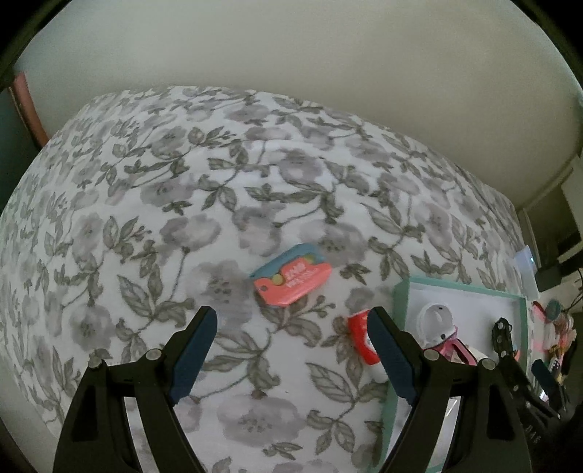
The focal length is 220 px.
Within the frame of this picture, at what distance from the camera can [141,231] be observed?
0.705 feet

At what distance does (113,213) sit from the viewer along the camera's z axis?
0.218 m

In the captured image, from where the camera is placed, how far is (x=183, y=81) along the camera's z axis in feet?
1.210

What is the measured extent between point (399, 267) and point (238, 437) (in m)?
0.247

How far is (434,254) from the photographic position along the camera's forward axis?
25.0 cm

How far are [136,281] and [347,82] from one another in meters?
0.463

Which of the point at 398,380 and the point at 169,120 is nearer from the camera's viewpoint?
the point at 398,380

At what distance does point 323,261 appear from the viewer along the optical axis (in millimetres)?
207

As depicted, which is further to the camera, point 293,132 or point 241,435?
point 293,132

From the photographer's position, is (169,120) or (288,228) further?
(169,120)

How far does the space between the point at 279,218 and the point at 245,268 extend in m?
0.067

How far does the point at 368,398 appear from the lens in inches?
6.86

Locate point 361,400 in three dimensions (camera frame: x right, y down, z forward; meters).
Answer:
(0.068, 0.146, 0.173)

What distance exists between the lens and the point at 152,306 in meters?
0.185

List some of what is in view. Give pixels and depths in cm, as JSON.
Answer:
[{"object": "teal-rimmed tray", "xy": [401, 291], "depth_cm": 20.6}, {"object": "small red tube", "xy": [363, 340], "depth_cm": 18.2}]

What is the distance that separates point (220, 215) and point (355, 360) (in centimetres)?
20.4

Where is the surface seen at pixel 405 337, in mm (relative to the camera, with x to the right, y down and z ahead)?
(49, 37, 81)

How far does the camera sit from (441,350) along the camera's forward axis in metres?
0.180
